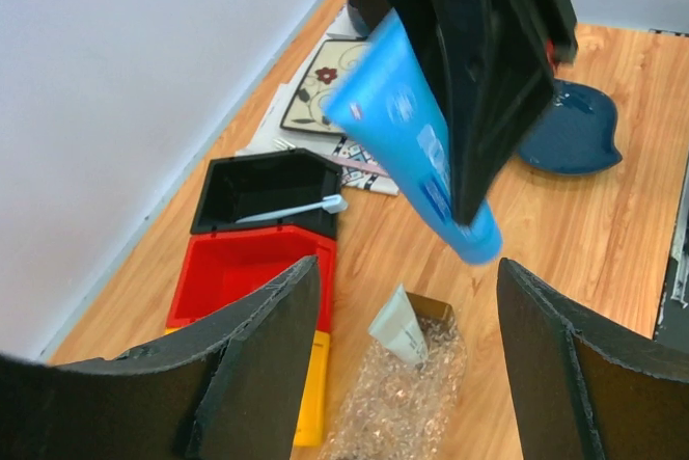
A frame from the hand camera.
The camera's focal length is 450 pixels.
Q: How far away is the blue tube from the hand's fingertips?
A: around 5.7cm
